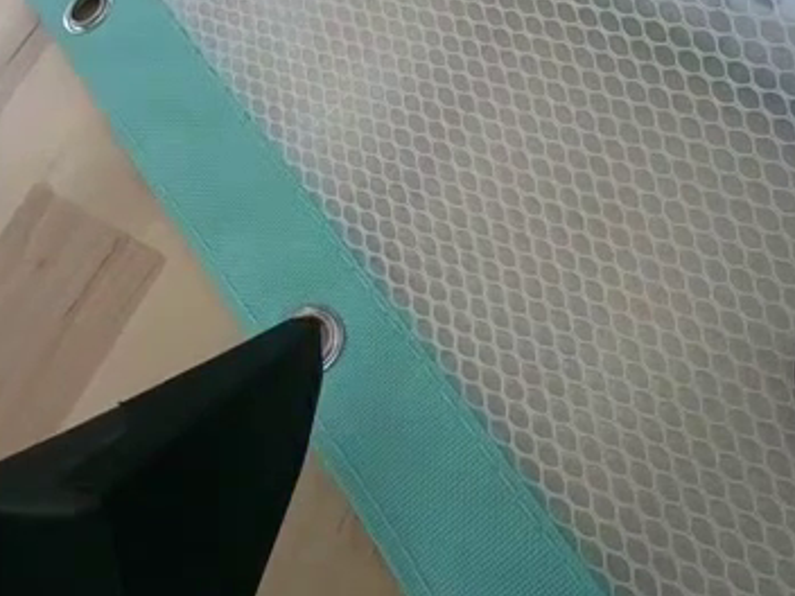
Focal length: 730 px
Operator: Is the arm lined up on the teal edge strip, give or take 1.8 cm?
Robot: Nope
